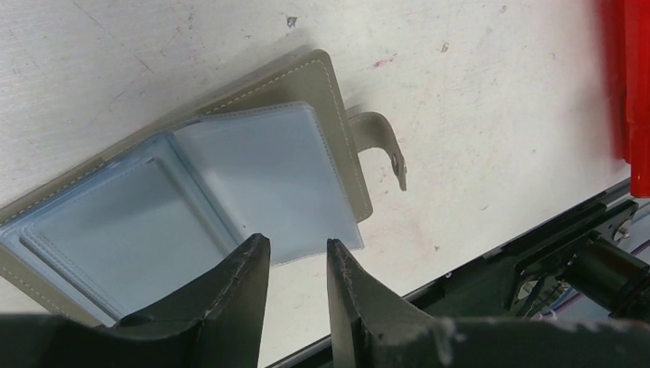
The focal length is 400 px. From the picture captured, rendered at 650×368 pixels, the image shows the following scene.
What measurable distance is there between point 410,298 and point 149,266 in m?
0.229

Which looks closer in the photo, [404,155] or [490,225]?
[404,155]

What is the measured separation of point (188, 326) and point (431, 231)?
25.8 centimetres

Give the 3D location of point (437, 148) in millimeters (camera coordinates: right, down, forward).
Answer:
(72, -23, 260)

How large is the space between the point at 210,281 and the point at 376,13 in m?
0.150

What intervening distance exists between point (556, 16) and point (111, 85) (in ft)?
0.847

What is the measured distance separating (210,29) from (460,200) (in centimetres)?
21.7

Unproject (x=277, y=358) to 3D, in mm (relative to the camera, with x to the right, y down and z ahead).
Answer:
(-34, 125, 282)

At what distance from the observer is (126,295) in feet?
0.588

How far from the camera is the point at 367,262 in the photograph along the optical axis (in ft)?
0.921

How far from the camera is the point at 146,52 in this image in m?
0.149

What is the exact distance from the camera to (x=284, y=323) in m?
0.267

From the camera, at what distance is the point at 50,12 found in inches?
5.07

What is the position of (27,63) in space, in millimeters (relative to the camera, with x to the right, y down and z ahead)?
(-100, -40, 132)

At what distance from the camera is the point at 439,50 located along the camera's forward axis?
0.729 ft

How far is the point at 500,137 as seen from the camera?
11.39 inches

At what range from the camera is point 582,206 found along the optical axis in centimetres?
42.5

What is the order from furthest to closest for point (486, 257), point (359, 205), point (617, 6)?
1. point (486, 257)
2. point (617, 6)
3. point (359, 205)

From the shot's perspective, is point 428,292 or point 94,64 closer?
point 94,64

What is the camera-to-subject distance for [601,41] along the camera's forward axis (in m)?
0.295

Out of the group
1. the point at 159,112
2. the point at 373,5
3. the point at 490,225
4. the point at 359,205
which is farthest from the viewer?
the point at 490,225

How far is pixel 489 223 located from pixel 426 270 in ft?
0.225

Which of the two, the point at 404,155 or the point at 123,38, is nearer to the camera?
the point at 123,38
